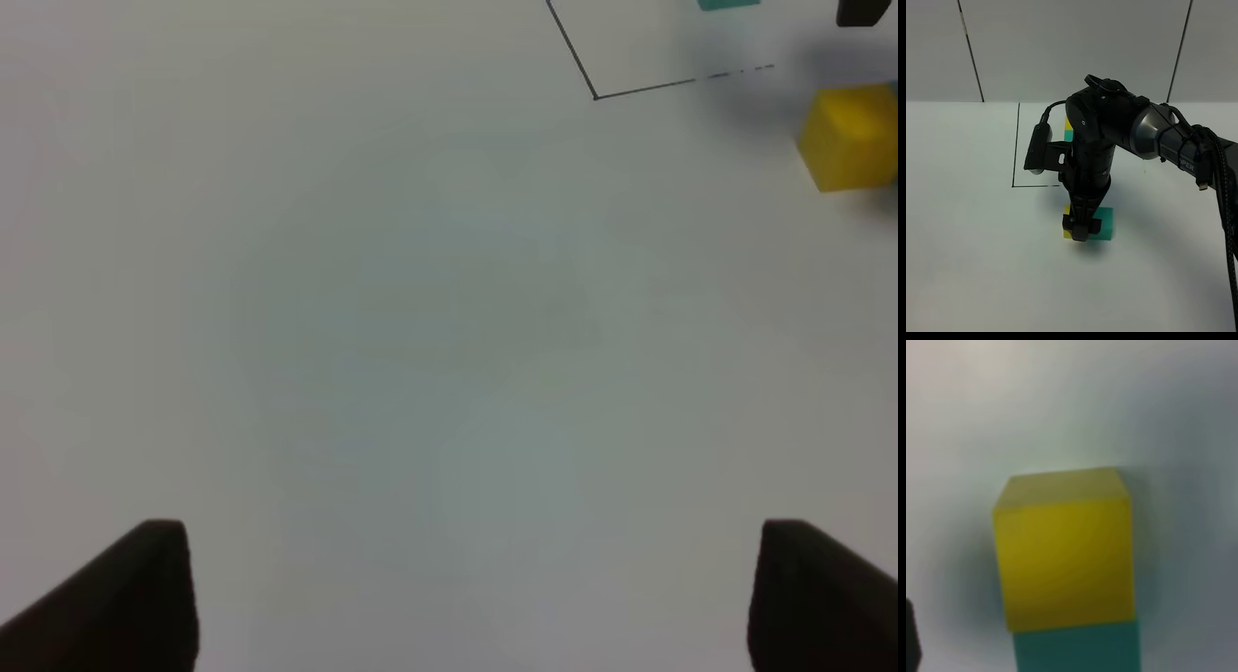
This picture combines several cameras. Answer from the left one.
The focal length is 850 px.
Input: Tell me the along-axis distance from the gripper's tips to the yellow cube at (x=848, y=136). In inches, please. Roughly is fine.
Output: 15
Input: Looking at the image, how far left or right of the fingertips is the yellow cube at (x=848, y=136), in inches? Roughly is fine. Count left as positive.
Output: -8
